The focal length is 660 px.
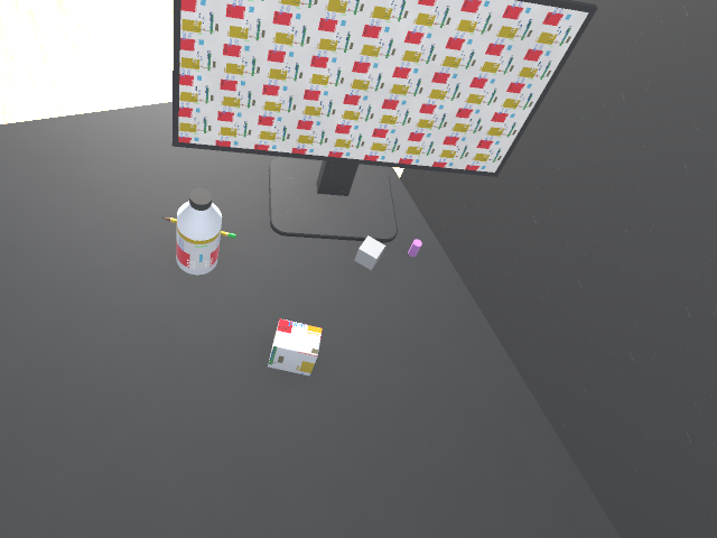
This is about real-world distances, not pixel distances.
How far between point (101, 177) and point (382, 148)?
457 mm

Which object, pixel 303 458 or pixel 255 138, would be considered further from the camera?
pixel 255 138

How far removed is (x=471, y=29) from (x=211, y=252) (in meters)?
0.481

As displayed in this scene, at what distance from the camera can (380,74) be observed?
3.032 ft

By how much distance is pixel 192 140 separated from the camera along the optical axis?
39.16 inches

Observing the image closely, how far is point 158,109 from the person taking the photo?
3.862ft

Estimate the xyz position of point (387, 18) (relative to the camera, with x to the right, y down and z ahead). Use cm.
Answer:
(3.7, -32.4, 85.0)

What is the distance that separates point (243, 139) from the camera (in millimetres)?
1003

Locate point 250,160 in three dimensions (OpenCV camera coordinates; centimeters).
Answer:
(-19.1, -19.1, 115.9)

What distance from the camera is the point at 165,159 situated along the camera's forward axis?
1.116 metres

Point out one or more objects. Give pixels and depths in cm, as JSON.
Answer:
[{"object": "monitor", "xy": [363, 93], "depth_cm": 95.0}, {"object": "block", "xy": [370, 252], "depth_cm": 106.3}, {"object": "box", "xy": [295, 348], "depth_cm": 90.0}, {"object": "bottle", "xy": [198, 233], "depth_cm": 92.0}]

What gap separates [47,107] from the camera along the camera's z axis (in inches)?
80.68

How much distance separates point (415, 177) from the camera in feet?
5.599

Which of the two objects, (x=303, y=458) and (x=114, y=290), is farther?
(x=114, y=290)

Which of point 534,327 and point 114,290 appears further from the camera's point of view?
point 534,327

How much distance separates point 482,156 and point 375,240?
0.224 m

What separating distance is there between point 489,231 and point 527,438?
0.611m

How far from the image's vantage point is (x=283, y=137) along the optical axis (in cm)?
100.7
